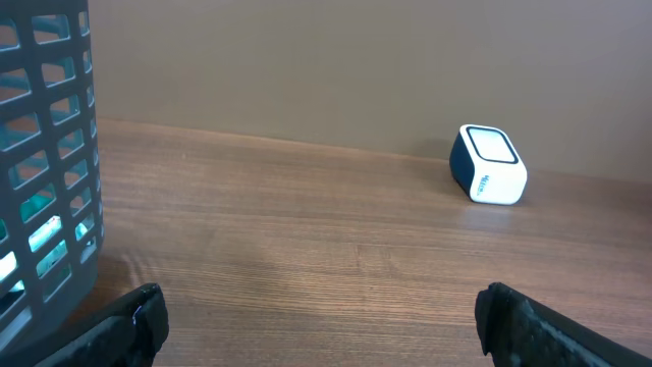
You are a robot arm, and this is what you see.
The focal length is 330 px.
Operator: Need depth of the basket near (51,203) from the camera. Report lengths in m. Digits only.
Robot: 0.223
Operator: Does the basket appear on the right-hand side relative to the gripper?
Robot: no
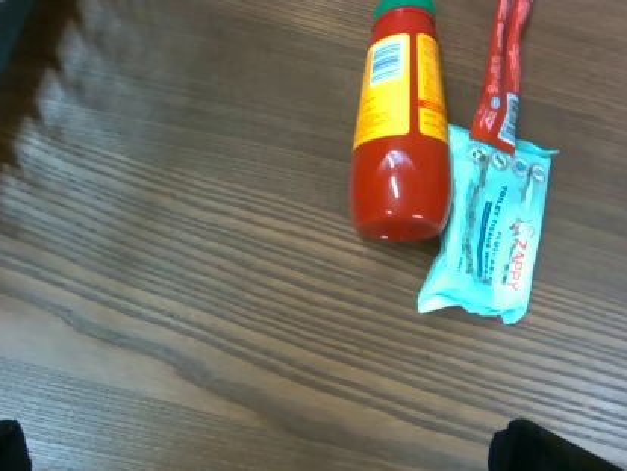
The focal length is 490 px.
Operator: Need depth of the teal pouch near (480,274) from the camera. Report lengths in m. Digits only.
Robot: 0.308
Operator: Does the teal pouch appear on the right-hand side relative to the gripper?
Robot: yes
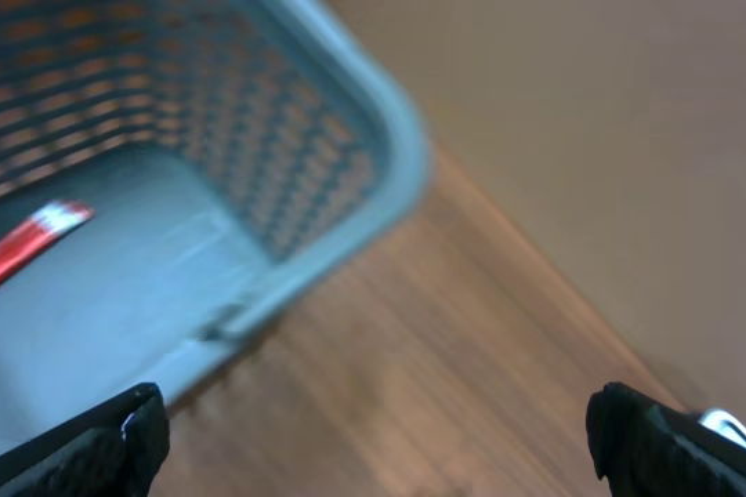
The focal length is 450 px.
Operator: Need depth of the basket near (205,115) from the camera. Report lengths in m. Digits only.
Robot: 0.397
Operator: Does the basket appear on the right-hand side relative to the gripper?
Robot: no
